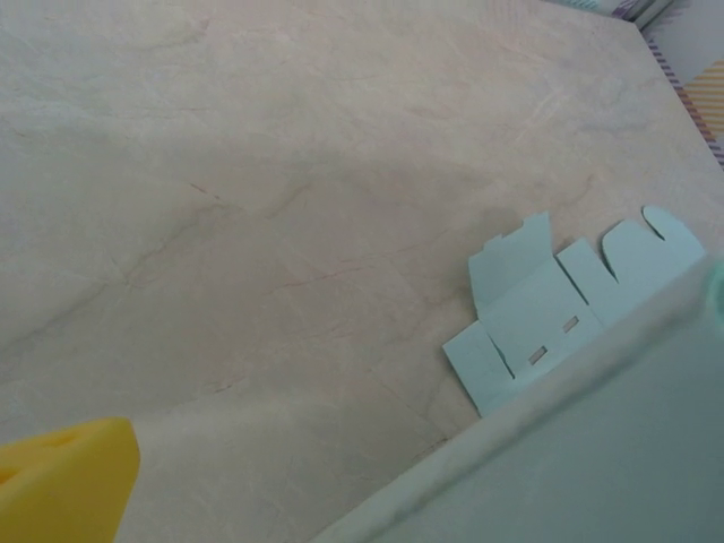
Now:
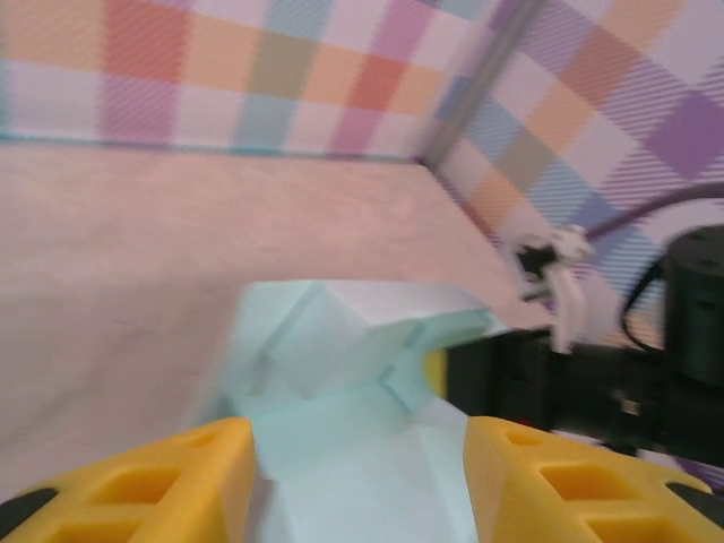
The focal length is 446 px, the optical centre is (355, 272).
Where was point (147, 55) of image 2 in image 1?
out of view
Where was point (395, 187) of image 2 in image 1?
[595, 49]
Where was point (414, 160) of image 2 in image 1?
[619, 13]
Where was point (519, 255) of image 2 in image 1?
out of view
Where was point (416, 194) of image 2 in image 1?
[623, 65]
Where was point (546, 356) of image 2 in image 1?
out of view
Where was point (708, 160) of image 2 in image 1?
out of view
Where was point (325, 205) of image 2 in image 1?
[501, 58]
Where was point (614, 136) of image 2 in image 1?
out of view
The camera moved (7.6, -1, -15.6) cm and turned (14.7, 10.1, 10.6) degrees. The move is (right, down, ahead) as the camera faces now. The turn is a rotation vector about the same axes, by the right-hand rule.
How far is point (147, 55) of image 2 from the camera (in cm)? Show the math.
Same point in image 1: out of view, so can't triangulate
Estimated depth ~ 51.3 cm
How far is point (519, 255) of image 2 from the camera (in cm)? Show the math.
Same point in image 1: out of view, so can't triangulate
Estimated depth ~ 28.7 cm
